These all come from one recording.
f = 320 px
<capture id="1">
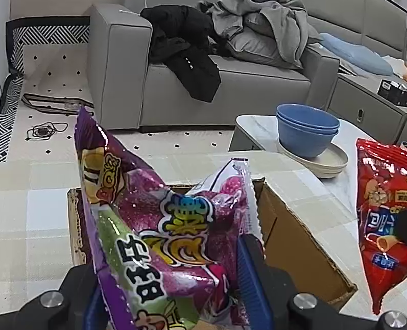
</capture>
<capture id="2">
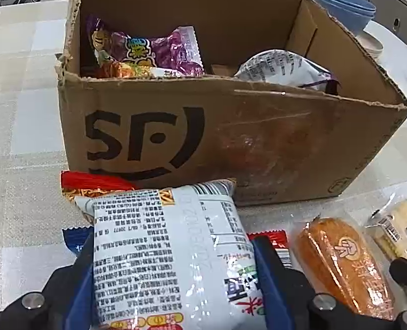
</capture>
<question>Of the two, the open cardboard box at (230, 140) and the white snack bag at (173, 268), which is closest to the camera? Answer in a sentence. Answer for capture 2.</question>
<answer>The white snack bag sits closer.</answer>
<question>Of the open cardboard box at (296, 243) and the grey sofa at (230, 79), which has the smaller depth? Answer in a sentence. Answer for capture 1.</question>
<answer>The open cardboard box is closest.</answer>
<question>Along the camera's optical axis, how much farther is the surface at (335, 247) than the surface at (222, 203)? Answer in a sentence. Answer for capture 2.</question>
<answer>The surface at (335, 247) sits 4.1 centimetres further back.</answer>
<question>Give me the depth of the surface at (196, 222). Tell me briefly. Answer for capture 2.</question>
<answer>11.9 centimetres or so.</answer>
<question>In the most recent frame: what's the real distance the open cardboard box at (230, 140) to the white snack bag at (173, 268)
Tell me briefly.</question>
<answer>About 7.5 centimetres.</answer>
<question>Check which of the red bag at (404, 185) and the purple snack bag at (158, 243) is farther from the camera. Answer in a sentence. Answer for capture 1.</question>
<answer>The more distant is the red bag.</answer>
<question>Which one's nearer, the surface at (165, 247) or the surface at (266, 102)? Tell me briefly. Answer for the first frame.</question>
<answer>The surface at (165, 247), it seems.</answer>
